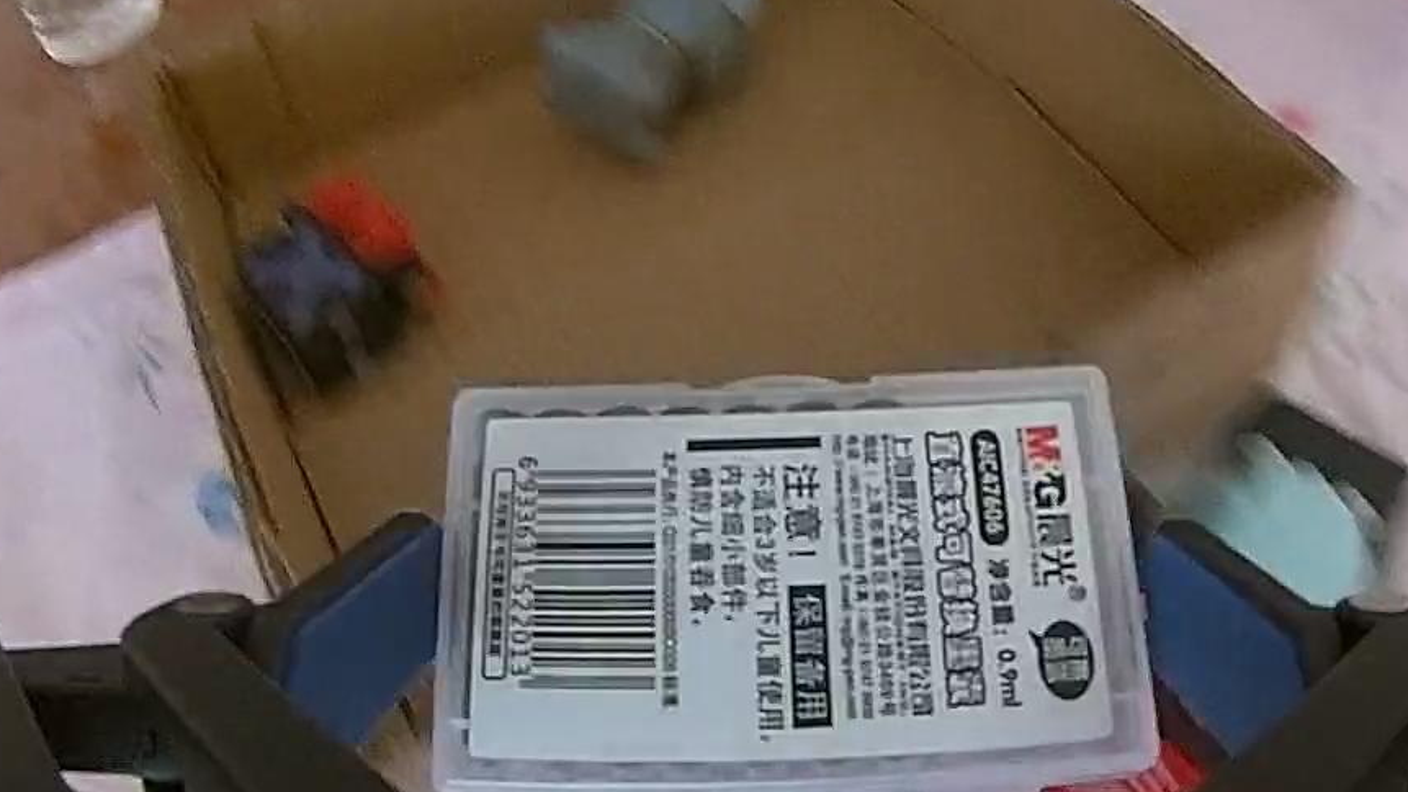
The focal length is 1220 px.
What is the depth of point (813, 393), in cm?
15.2
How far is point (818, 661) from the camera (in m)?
0.134
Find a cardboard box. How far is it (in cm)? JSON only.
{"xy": [962, 154], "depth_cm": 36.9}
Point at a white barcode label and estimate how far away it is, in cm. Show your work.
Pixel: (798, 581)
Edge pixels: (472, 595), (1095, 576)
Size in the image = √((1095 - 472)² + (595 - 576)²) = 623 px
Actual size ≈ 7.4 cm
Distance = focal length × actual size / size in the image = 1220 × 7.4 / 623 = 14.5 cm
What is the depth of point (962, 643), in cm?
13.5
